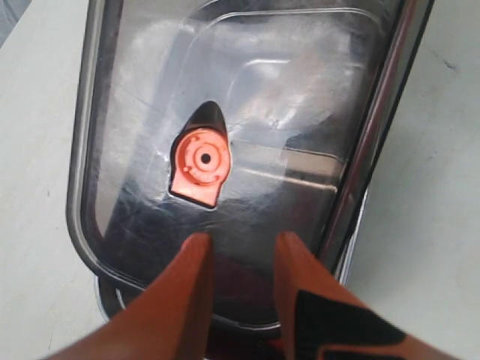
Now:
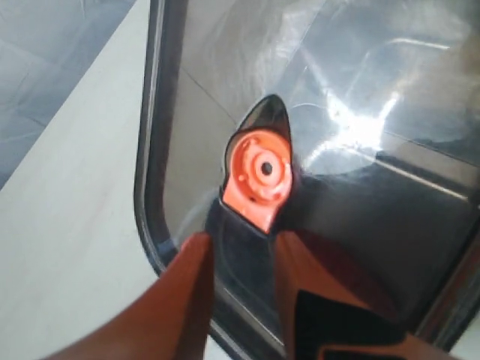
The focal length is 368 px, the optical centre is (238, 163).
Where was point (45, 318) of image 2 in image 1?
out of view
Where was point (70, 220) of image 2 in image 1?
out of view
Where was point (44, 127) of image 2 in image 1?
out of view
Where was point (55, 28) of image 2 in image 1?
out of view
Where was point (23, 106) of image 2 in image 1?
out of view
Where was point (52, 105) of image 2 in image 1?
out of view
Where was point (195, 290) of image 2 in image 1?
on the gripper
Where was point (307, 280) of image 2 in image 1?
on the gripper
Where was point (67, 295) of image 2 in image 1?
out of view
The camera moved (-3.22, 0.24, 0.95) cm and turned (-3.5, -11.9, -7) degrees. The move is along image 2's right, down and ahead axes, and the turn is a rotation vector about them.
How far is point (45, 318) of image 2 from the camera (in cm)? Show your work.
Match in image 1: out of view, so can't triangulate
Depth: about 41.7 cm
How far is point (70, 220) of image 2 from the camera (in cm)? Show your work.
Match in image 1: out of view, so can't triangulate
Depth: about 44.3 cm
